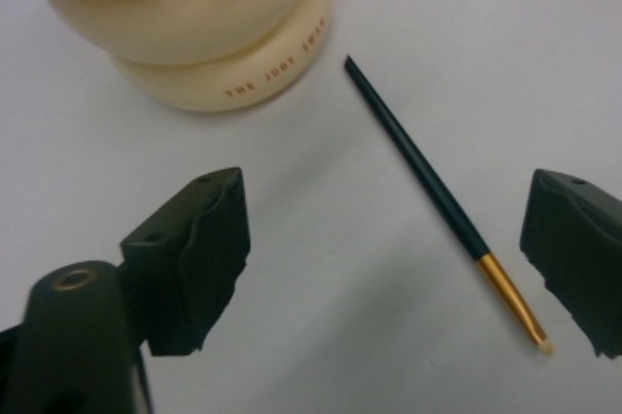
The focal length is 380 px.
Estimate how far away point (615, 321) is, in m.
0.073
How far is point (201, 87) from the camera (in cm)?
15.0
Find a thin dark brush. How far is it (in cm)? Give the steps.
Pixel: (425, 168)
Endpoints: (345, 59), (550, 352)
Size in the image = √((550 − 345)² + (352 − 59)²) = 358 px
Physical size ≈ 15.1 cm
Distance from the camera = focal length × physical size / size in the image = 380 × 15.1 / 358 = 16.0 cm
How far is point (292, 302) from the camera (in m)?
0.148
